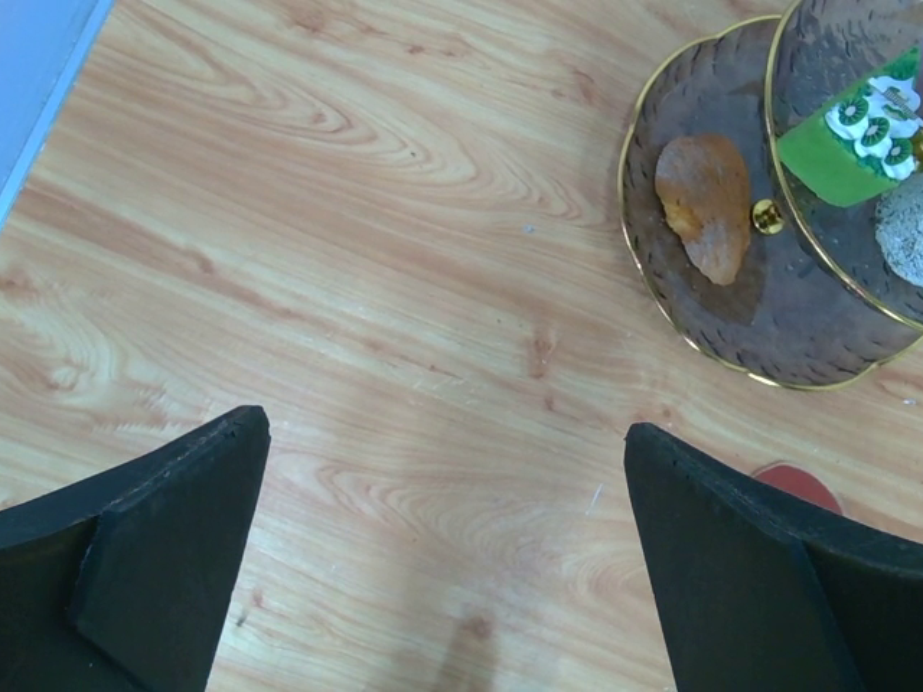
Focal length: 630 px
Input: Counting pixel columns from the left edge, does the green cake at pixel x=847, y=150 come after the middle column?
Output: Yes
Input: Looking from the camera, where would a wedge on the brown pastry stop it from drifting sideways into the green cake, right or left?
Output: Right
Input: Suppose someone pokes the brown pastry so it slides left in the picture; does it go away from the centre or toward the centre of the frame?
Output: Toward the centre
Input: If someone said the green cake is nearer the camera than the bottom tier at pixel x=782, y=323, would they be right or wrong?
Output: Right
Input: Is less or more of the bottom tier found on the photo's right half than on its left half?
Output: More
